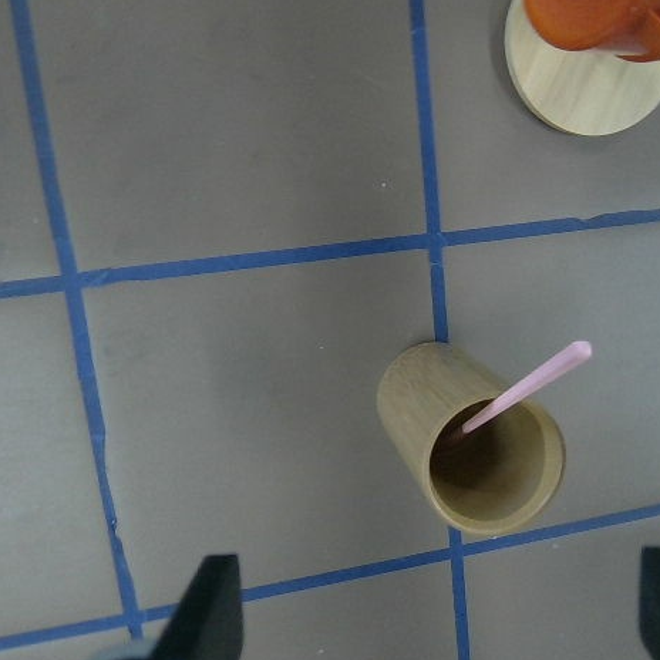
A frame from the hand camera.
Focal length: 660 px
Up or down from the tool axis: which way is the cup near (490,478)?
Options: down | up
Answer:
down
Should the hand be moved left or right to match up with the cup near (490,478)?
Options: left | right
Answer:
right
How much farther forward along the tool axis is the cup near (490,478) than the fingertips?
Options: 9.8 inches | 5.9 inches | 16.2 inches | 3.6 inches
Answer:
9.8 inches
